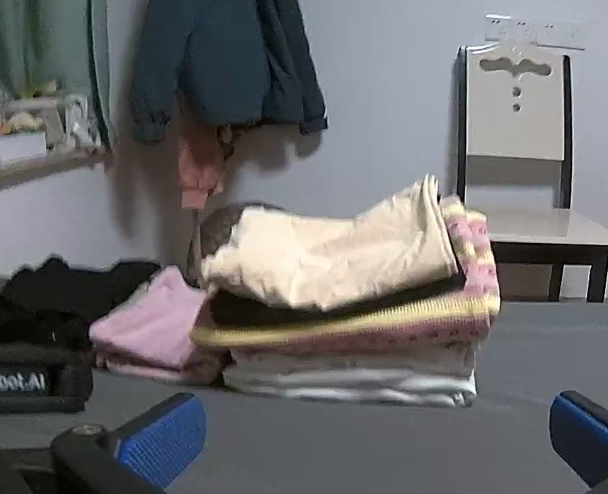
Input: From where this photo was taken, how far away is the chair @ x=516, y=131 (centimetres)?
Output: 148.0
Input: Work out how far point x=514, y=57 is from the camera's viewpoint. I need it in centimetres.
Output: 145.8
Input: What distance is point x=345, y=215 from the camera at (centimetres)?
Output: 174.8
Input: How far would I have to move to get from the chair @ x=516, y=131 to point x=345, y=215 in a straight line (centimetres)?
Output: 61.8
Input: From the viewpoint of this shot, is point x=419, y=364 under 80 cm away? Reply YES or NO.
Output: YES.
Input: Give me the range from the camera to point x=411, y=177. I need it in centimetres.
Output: 166.9
